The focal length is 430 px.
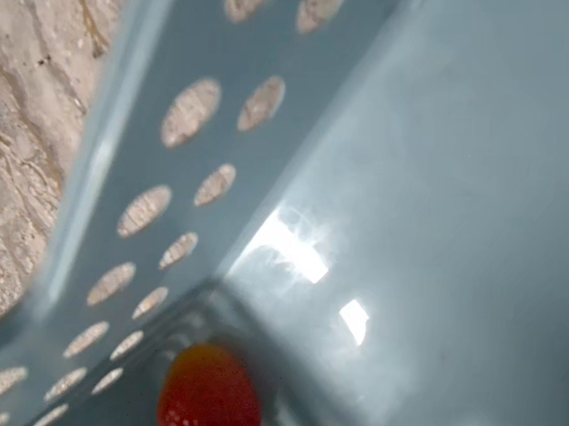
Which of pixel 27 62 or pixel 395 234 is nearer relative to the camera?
pixel 395 234

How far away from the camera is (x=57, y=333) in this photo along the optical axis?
6.0 cm

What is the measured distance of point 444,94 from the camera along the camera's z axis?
71mm

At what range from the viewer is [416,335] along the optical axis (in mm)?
81

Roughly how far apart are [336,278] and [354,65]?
37 mm

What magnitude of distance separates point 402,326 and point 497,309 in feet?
0.054

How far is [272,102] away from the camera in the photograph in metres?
0.064

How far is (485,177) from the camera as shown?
0.071m

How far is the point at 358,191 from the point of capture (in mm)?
81

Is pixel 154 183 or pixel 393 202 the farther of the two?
pixel 393 202

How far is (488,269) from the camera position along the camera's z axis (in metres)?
0.073

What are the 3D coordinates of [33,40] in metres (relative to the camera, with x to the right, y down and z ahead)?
(-0.067, -0.043, 0.116)

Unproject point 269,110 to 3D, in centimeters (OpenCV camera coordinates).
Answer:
(-0.2, -1.4, 6.5)

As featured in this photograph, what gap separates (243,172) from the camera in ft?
0.237

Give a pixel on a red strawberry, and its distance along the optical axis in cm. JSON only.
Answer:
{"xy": [210, 401], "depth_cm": 9.1}

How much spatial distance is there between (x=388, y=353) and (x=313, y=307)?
0.017 meters

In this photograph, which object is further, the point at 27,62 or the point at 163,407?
the point at 27,62

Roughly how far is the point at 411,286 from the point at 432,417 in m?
0.026
